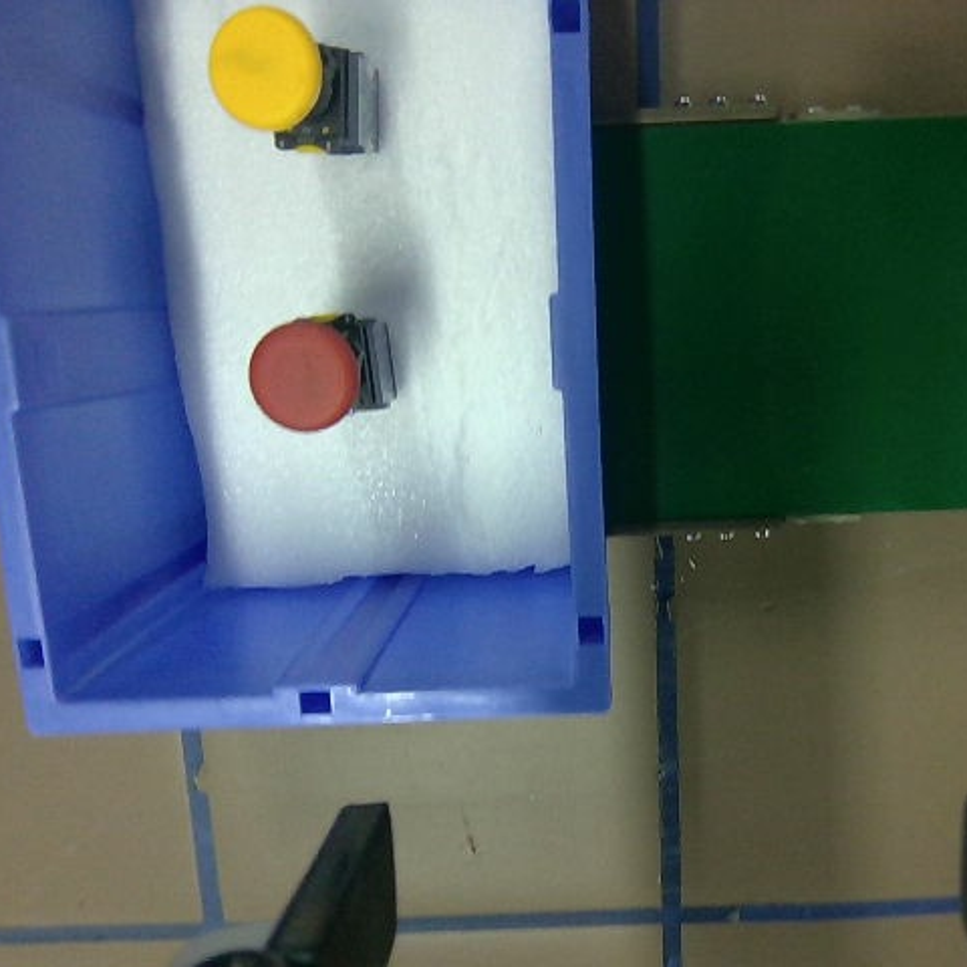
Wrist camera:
Question: What is the depth gap between the gripper fingertips and the red button @ 303,371, along the approach direction only?
A. 0.330 m
B. 0.175 m
Answer: B. 0.175 m

Question: What forward advance puts the fingertips level with the yellow button @ 266,69?
A. 0.241 m
B. 0.172 m
Answer: B. 0.172 m

Question: Vertical misalignment, gripper frame, to the red button @ 303,371: how much and which way?
A. down by 0.078 m
B. up by 0.078 m
Answer: B. up by 0.078 m

Question: What horizontal-and-vertical displacement aligns the gripper with the yellow button @ 266,69?
A. right by 0.124 m, then down by 0.179 m
B. right by 0.124 m, then up by 0.179 m
C. left by 0.124 m, then down by 0.179 m
D. left by 0.124 m, then up by 0.179 m
Answer: D. left by 0.124 m, then up by 0.179 m

Question: What left-right shift would put the TCP in line with the red button @ 303,371?
A. left by 0.117 m
B. right by 0.117 m
Answer: A. left by 0.117 m

